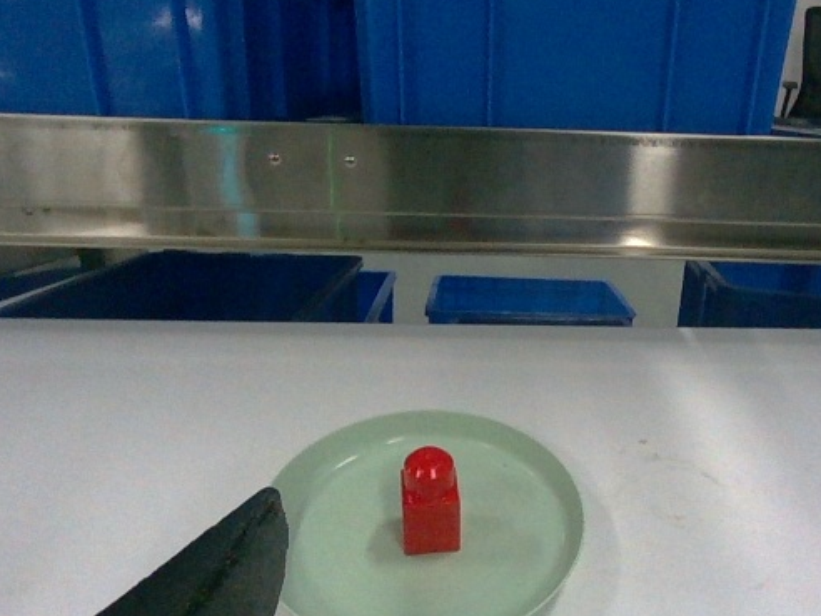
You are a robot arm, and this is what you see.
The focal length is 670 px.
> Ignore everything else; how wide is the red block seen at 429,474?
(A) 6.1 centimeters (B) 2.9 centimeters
B
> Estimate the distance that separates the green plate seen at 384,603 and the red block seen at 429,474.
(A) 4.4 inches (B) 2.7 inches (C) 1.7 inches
B
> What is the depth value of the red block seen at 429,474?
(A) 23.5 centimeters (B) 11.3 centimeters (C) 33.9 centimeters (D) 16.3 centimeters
C
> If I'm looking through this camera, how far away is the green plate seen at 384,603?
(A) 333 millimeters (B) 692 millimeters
A
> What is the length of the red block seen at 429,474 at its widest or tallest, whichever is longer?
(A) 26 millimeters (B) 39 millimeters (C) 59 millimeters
C
